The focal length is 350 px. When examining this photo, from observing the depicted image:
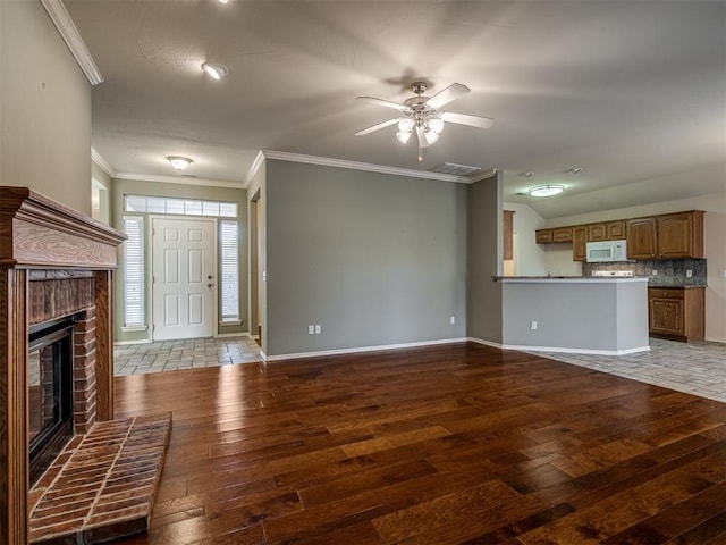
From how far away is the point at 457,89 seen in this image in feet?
7.84

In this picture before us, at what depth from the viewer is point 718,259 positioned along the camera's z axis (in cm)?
579

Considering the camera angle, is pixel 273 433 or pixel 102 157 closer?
pixel 273 433

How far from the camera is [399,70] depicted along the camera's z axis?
2664 millimetres

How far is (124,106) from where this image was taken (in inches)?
127

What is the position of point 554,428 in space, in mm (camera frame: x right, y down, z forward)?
(1390, 1135, 2562)

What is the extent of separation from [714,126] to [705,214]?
3089 millimetres

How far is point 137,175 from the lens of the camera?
5496 mm

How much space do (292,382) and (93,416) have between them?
1.68 meters

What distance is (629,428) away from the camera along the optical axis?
8.41 feet

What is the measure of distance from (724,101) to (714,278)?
161 inches

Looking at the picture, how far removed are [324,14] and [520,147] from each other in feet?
10.3

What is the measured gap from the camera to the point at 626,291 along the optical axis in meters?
4.89

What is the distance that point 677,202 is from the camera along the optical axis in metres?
6.26

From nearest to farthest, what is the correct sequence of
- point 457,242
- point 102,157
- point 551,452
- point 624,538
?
point 624,538 < point 551,452 < point 102,157 < point 457,242

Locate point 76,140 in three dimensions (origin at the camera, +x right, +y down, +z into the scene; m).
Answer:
(-2.02, -0.93, 2.49)

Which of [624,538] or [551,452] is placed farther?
[551,452]

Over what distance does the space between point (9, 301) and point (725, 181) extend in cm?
816

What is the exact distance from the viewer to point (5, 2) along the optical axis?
162 centimetres

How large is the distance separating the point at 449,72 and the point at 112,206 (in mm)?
5291

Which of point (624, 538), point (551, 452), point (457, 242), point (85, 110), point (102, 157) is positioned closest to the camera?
point (624, 538)

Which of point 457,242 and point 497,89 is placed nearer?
point 497,89

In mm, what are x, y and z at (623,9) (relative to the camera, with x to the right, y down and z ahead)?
(1506, -1519, 2037)
